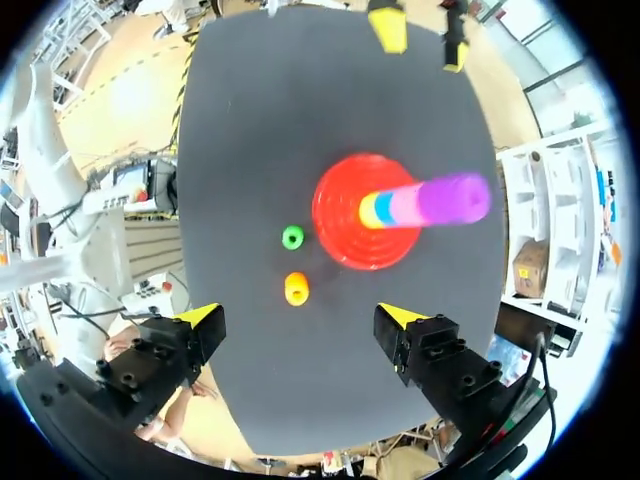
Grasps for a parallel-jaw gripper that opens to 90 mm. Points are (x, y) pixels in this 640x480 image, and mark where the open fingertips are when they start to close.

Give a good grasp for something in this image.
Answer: [[278, 287], [314, 284]]

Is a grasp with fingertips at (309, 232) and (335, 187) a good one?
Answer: No

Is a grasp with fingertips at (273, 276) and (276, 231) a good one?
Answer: No

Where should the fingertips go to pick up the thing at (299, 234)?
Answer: [[276, 237], [309, 235]]

